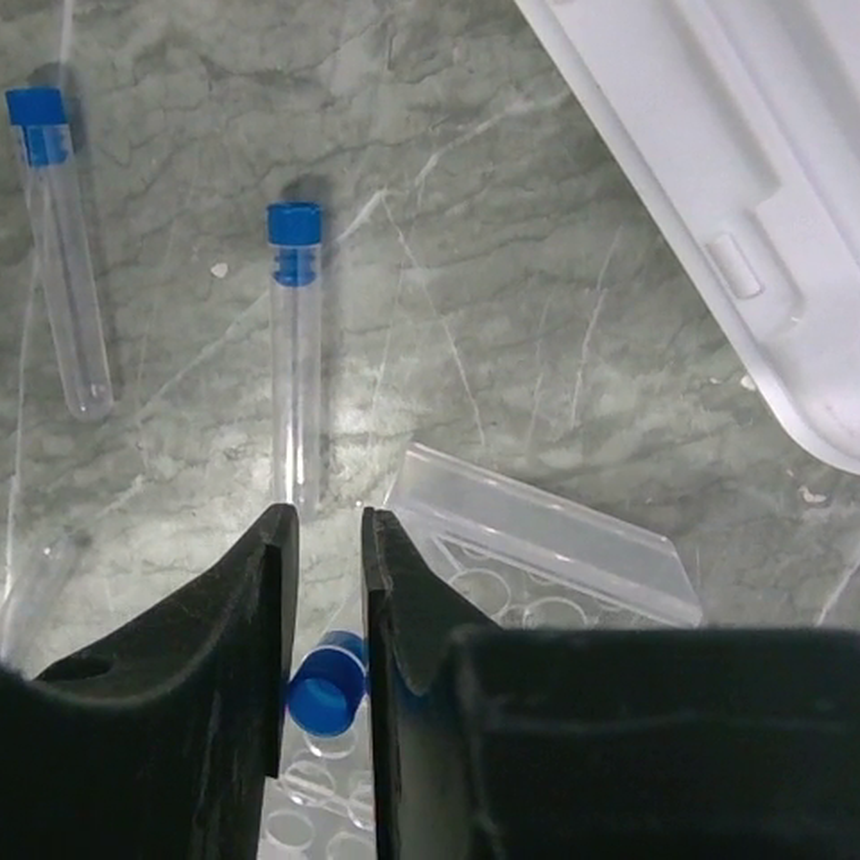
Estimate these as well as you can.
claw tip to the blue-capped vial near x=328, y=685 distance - 0.031 m.
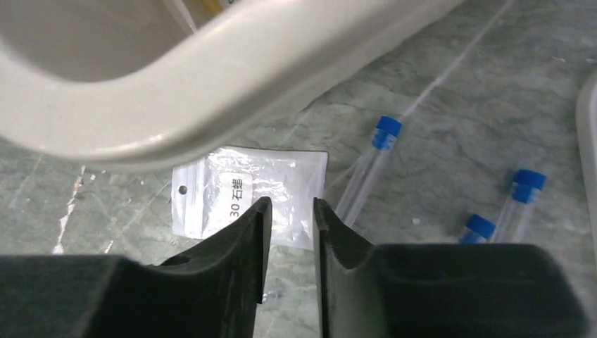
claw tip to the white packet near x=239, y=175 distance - 0.055 m.
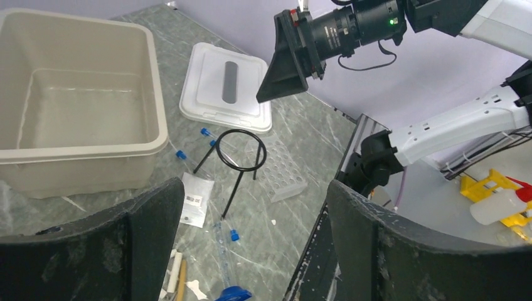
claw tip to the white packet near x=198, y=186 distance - 0.372 m.
